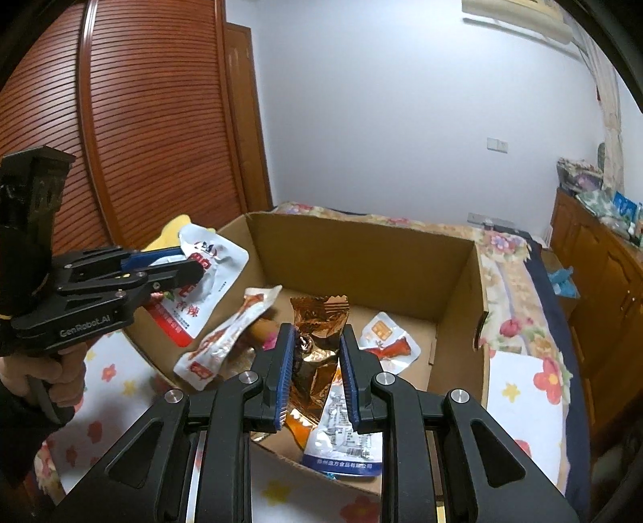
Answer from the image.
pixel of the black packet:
Can't see any black packet.
open cardboard box (x, y):
column 362, row 258
copper foil candy packet (x, y):
column 318, row 334
